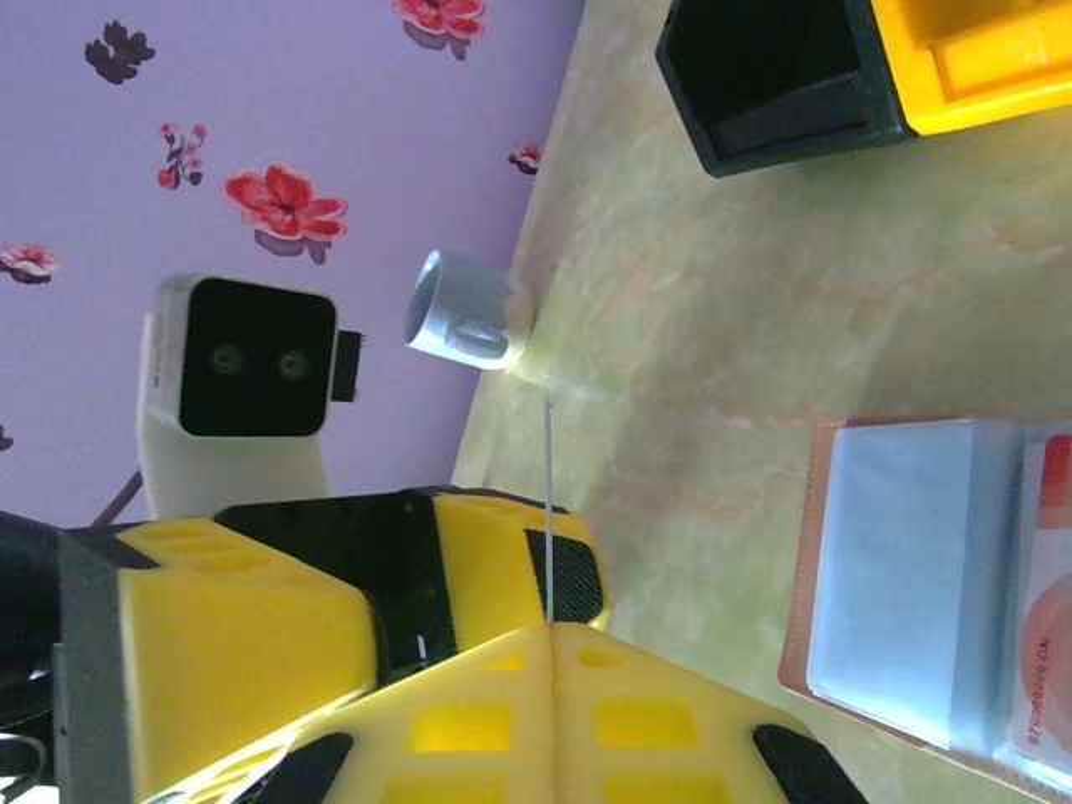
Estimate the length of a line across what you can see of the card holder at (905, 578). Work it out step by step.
Real span: about 9.9 cm
Edge pixels: (925, 421), (925, 746)
Span in the image = 746 - 421 = 325 px
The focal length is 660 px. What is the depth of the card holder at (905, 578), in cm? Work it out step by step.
Depth = focal length * real span / span in the image = 660 * 9.9 / 325 = 20.1 cm
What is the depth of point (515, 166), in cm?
74.9
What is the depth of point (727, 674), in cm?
27.7
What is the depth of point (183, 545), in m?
0.12
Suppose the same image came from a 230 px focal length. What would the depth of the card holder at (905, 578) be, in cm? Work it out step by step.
Depth = focal length * real span / span in the image = 230 * 9.9 / 325 = 7.0 cm
